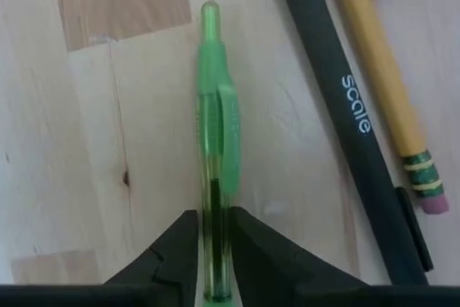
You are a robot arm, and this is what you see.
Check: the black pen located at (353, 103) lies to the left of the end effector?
no
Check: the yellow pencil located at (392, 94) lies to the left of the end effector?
no
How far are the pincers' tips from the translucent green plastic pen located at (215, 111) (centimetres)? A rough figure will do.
4 centimetres
